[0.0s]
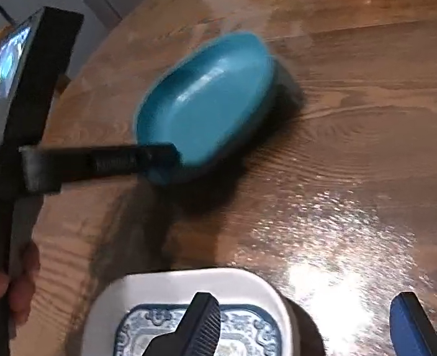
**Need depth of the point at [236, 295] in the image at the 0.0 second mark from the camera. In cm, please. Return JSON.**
{"answer_cm": 20}

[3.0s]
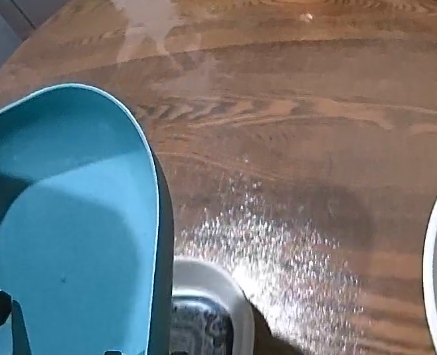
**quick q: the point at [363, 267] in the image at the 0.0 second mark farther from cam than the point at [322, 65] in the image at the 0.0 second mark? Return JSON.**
{"answer": false}

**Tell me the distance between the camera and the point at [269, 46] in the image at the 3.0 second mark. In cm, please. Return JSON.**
{"answer_cm": 35}

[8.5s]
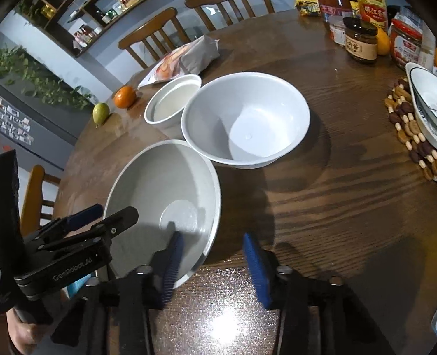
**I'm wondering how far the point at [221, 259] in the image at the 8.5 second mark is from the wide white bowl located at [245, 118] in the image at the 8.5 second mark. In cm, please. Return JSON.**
{"answer_cm": 15}

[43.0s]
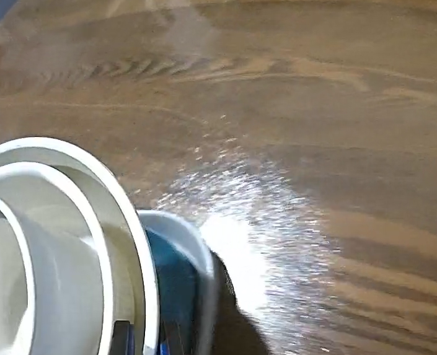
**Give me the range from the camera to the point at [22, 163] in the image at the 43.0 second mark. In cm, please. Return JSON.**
{"answer_cm": 13}

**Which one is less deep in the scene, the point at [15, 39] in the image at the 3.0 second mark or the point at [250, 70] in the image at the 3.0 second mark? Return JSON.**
{"answer": "point at [250, 70] in the image at the 3.0 second mark"}

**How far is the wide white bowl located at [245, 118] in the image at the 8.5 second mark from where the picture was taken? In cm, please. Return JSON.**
{"answer_cm": 20}

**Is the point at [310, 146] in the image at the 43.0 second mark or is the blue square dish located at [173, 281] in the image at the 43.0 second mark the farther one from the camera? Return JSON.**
{"answer": "point at [310, 146] in the image at the 43.0 second mark"}

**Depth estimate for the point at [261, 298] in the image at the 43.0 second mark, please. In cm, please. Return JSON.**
{"answer_cm": 19}

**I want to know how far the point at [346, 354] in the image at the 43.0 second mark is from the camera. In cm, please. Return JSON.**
{"answer_cm": 17}

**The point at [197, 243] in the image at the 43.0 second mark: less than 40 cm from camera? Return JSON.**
{"answer": true}

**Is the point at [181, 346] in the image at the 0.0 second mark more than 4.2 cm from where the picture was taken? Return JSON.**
{"answer": true}

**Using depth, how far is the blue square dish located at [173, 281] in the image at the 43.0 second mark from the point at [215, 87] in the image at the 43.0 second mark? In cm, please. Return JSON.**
{"answer_cm": 16}

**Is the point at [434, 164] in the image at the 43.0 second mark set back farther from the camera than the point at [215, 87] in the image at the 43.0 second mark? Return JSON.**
{"answer": false}

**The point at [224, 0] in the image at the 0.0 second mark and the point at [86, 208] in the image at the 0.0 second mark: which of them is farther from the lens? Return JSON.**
{"answer": "point at [224, 0] in the image at the 0.0 second mark"}

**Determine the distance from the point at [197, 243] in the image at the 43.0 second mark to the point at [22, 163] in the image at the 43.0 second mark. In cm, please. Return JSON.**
{"answer_cm": 9}

